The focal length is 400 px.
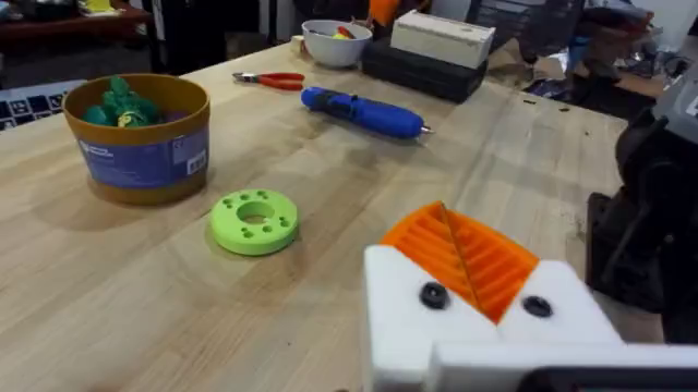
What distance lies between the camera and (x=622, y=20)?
145.9 centimetres

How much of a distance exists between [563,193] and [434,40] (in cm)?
41.1

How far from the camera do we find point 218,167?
1.651ft

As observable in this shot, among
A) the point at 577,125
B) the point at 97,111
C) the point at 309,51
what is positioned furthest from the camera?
the point at 309,51

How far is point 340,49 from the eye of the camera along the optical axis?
0.815 m

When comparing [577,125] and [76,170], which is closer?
[76,170]

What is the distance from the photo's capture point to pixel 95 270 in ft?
1.144

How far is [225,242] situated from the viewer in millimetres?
379

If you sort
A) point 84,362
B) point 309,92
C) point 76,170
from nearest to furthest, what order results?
point 84,362 → point 76,170 → point 309,92

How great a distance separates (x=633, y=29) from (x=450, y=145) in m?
1.328

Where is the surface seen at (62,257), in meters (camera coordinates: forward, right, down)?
(0.357, -0.254, 0.052)

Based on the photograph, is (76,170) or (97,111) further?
(76,170)

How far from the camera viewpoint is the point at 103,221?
39.9 cm

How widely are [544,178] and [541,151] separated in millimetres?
89

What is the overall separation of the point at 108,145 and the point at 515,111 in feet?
2.321

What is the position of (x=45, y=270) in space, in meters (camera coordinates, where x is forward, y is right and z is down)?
(0.342, -0.259, 0.061)

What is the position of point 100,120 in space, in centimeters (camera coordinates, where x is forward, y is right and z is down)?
(40.5, -25.0, -8.1)

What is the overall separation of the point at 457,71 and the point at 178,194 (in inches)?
22.60

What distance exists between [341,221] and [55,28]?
130.7 centimetres

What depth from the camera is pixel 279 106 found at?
67.3cm

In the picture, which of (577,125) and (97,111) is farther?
(577,125)

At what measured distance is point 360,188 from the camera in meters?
0.500

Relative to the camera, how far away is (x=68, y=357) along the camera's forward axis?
0.932ft
